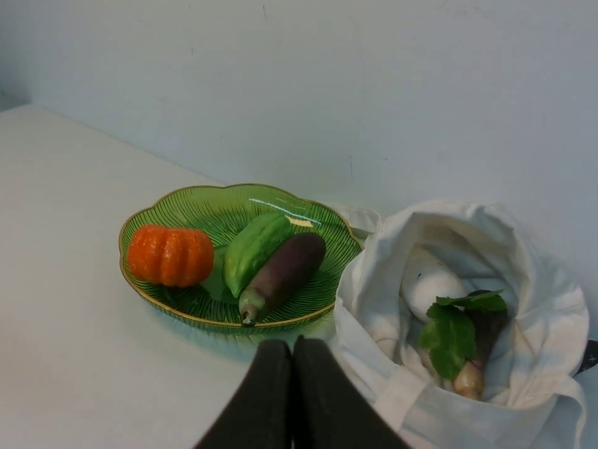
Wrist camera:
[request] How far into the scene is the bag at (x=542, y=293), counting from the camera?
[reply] Depth: 47.9 cm.
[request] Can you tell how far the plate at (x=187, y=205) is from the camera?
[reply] Around 55.2 cm.
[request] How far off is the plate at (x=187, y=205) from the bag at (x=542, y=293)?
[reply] roughly 32.7 cm
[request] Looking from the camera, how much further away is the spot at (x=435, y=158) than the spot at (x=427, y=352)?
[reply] Just about 8.8 cm.
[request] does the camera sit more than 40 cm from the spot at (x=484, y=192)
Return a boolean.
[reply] true
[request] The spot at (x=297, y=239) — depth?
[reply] Estimated at 51.0 cm.
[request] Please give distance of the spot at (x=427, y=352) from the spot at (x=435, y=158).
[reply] 18.9 cm
